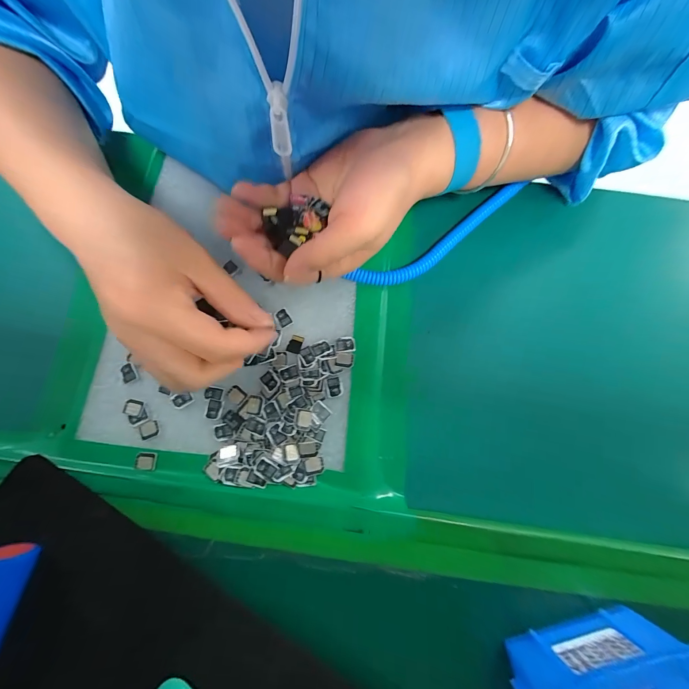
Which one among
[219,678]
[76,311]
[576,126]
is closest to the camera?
[219,678]

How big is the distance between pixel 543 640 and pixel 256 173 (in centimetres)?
34.0

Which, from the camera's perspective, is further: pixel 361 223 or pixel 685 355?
pixel 685 355

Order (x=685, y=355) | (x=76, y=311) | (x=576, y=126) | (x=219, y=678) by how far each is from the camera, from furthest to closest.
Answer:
(x=685, y=355), (x=76, y=311), (x=576, y=126), (x=219, y=678)

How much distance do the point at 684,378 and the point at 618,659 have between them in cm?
89.7

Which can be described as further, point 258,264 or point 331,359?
point 331,359

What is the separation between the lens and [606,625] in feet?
0.609

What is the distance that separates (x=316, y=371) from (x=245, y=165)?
5.81 inches

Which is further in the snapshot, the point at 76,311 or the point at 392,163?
the point at 76,311

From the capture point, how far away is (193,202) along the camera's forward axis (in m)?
0.282

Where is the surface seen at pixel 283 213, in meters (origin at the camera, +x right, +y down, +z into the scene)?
(-0.041, -0.088, 0.209)

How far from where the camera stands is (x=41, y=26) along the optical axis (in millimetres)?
203

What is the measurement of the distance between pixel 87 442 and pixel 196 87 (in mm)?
249

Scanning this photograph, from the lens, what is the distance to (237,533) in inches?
8.13

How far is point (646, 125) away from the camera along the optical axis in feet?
0.674

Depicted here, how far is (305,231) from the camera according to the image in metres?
0.199

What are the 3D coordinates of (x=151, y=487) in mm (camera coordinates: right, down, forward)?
(-136, 100, 218)

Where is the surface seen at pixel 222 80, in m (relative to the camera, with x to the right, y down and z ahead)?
(-0.062, -0.133, 0.157)

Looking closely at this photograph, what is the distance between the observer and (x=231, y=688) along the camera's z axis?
184 mm

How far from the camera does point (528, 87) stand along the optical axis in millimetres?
178

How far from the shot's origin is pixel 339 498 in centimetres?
21.7

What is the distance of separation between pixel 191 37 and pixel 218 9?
0.023 metres

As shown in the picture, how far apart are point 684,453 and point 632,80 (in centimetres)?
61.7
